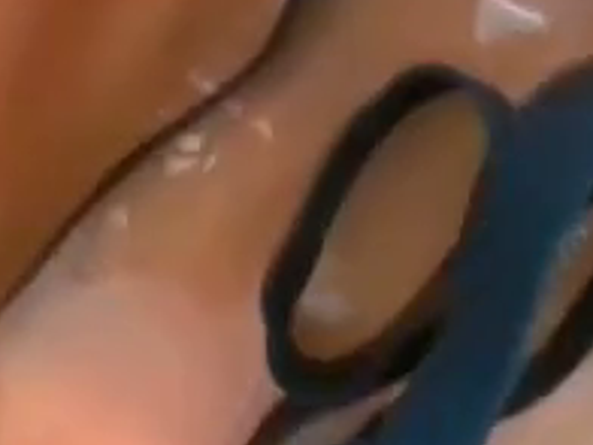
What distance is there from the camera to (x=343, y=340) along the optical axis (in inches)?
6.49

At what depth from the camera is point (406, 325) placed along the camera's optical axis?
16.2 centimetres

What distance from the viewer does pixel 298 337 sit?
0.166m

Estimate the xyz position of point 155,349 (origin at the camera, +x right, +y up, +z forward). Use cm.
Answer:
(-2.4, -2.2, 17.0)

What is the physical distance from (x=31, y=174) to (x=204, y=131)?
2.8 cm

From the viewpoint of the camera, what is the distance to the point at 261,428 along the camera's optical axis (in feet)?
0.553

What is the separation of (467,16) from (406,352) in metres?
0.054

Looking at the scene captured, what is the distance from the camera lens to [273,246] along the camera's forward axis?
0.163 m

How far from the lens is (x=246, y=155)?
0.526 feet

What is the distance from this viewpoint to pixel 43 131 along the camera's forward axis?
0.153 m

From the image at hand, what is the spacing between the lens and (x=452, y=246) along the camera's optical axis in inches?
6.29

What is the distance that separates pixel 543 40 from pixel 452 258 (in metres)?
0.037

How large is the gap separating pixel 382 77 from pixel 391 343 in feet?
0.141

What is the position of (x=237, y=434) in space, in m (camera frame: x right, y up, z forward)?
(-0.010, -0.037, 0.170)
